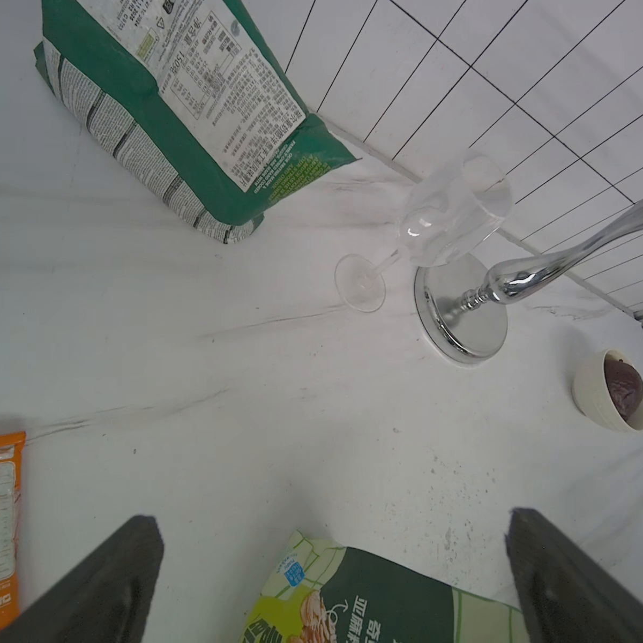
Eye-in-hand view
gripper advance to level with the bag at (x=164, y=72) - 24.2 centimeters
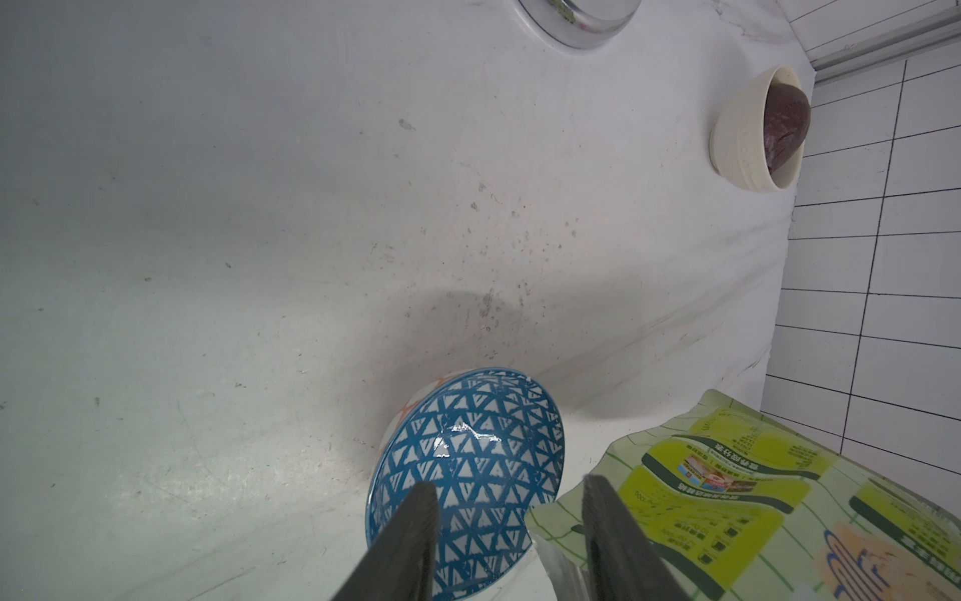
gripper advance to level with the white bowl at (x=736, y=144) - 30.2 centimeters
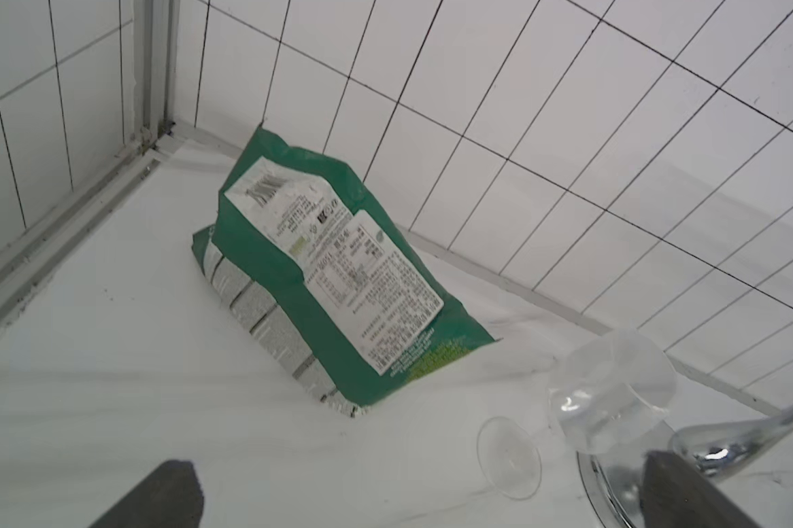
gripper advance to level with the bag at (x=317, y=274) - 22.9 centimeters
